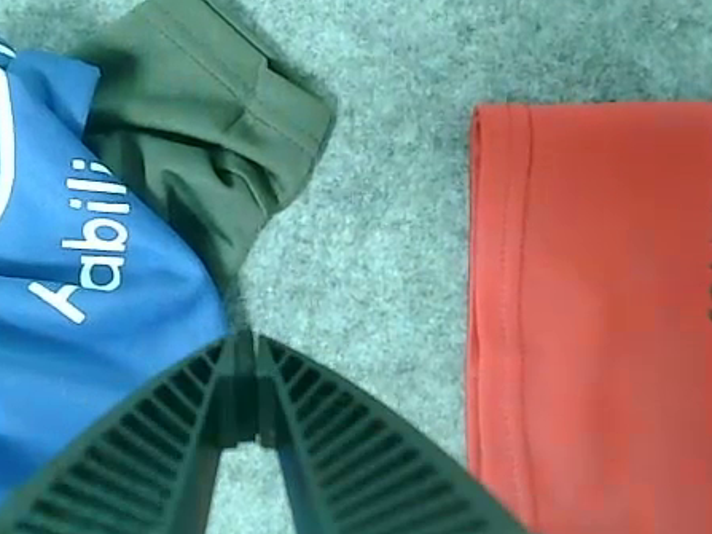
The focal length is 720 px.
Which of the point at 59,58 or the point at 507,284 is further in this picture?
the point at 507,284

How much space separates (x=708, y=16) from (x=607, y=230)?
0.253ft

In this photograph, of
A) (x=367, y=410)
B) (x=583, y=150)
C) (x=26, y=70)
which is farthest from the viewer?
(x=583, y=150)

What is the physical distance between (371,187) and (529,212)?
2.09 inches

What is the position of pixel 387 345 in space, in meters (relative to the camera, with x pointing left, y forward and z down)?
(-0.011, 0.254, 0.027)

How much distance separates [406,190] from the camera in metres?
0.249

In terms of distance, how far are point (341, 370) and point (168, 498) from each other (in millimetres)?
166

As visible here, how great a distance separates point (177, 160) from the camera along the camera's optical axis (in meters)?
0.226

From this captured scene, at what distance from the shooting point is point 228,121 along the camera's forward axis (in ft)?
0.762

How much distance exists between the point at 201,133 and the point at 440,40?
87 millimetres

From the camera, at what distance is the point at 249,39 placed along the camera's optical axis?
0.776 feet

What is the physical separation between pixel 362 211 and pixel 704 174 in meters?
0.113

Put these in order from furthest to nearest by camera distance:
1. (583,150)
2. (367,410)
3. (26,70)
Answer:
(583,150)
(26,70)
(367,410)

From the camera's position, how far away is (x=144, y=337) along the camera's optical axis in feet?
0.739

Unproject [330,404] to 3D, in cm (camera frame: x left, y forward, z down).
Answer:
(0.4, 10.9, 2.1)

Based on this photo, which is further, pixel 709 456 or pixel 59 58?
pixel 709 456

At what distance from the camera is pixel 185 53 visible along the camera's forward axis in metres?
0.233

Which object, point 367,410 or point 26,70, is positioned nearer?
point 367,410

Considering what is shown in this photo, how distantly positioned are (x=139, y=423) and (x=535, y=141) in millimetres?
178

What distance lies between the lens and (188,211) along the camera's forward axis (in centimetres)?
23.2

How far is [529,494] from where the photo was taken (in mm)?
260

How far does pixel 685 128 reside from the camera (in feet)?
0.807

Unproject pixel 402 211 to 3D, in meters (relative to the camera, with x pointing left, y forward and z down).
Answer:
(-0.016, 0.249, -0.019)
